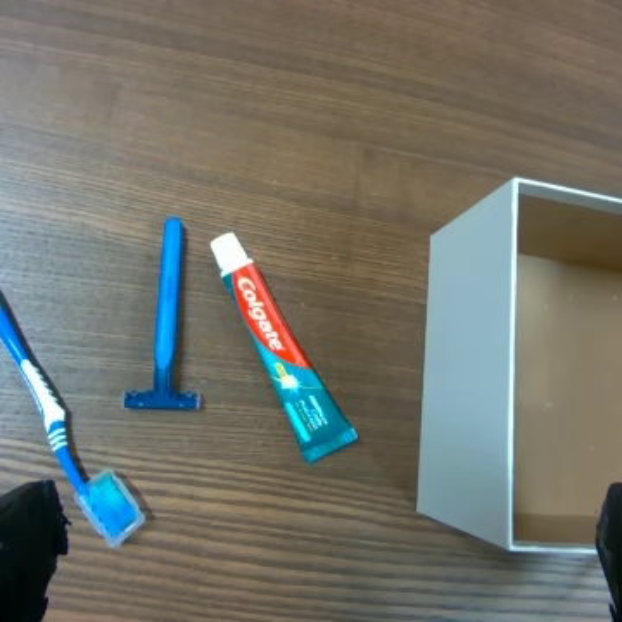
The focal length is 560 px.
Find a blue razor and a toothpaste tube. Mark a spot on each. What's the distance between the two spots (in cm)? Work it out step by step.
Blue razor: pixel (161, 398), depth ≈ 31.6 cm
Toothpaste tube: pixel (325, 432), depth ≈ 33.5 cm
Gap in the image plane ≈ 9.5 cm
Depth gap = 33.5 − 31.6 = 1.9 cm
Distance = √(gap in the image plane² + depth gap²) = √(9.5² + 1.9²) = 9.7 cm
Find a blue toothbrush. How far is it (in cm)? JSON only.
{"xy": [107, 501], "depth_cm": 29.8}
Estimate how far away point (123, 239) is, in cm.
33.5
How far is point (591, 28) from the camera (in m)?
0.462
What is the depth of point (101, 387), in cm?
31.8
